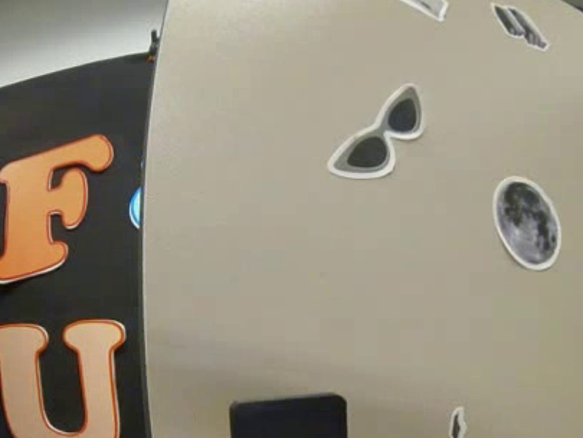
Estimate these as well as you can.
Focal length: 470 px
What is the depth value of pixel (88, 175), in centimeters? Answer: 89.2 cm
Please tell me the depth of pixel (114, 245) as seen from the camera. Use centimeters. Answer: 83.2 cm
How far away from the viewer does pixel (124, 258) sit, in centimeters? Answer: 82.1 cm
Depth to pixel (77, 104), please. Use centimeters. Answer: 96.3 cm
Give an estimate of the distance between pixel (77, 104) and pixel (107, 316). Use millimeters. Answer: 556 mm
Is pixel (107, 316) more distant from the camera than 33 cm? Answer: Yes
